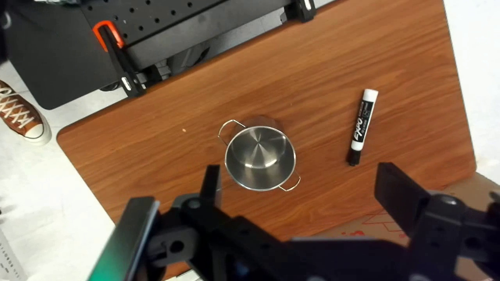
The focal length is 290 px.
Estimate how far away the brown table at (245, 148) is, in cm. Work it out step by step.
Real size ≈ 59.8 cm
Edges: (100, 203), (456, 69)
Apparent size = √((456 - 100)² + (203 - 69)²) = 380 px
Depth = focal length × real size / apparent size = 290 × 59.8 / 380 = 45.6 cm
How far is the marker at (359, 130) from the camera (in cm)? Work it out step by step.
Real size ≈ 12.3 cm
Edges: (350, 165), (371, 89)
Apparent size = √((371 - 350)² + (165 - 89)²) = 79 px
Depth = focal length × real size / apparent size = 290 × 12.3 / 79 = 45.2 cm
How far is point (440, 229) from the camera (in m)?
0.091
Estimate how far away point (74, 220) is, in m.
1.399
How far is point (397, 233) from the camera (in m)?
0.460
